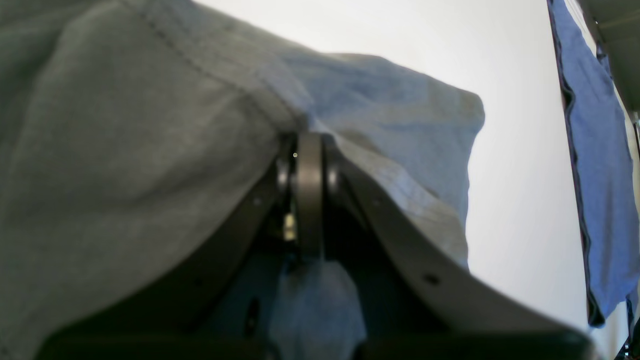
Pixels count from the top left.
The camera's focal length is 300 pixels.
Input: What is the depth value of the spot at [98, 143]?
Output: 9 cm
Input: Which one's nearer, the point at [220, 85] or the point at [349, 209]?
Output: the point at [349, 209]
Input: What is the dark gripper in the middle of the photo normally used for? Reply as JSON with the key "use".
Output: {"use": "grasping and holding objects"}
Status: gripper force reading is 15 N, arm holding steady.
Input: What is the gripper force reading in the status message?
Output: The gripper force reading is 15 N.
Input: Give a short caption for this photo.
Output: Gripper over crumpled grey-blue fabric
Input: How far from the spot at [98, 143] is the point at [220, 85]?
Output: 4 cm
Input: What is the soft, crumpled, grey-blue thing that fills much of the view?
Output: a piece of fabric
